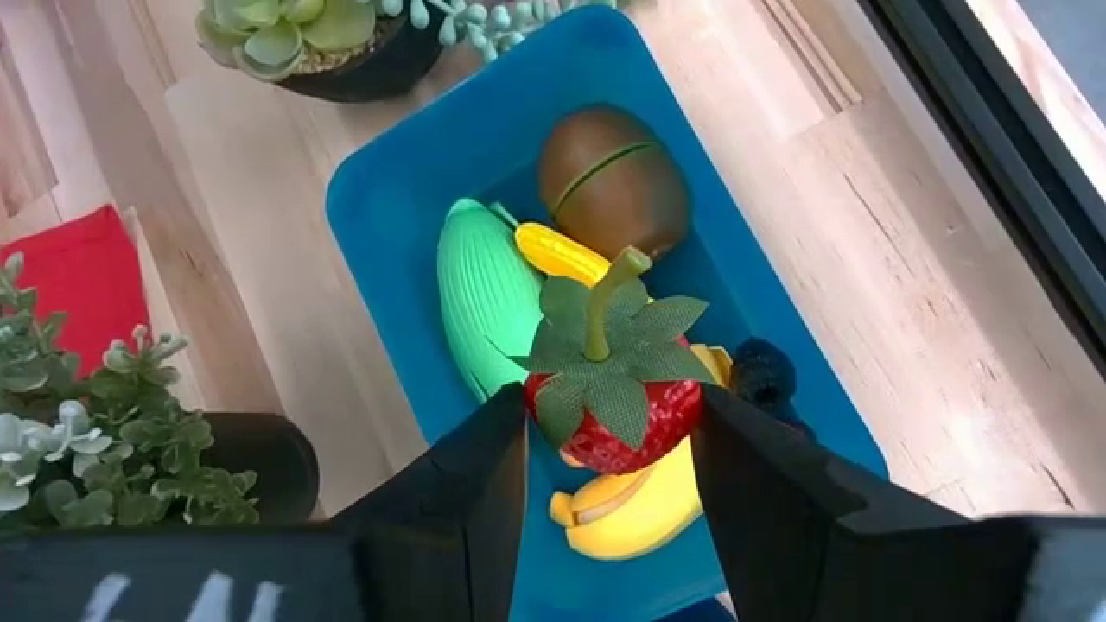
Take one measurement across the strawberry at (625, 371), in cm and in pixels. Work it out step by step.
True size ≈ 3.6 cm
Edges: (540, 303), (693, 425)
Size in pixels = √((693 - 540)² + (425 - 303)²) = 196 px
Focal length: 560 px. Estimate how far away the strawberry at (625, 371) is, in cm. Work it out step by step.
Depth = focal length · true size / size in pixels = 560 · 3.6 / 196 = 10.3 cm
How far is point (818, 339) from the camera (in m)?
0.223
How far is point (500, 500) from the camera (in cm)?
7.5
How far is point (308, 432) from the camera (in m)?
0.280
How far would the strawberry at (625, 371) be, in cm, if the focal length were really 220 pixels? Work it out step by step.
Depth = focal length · true size / size in pixels = 220 · 3.6 / 196 = 4.0 cm
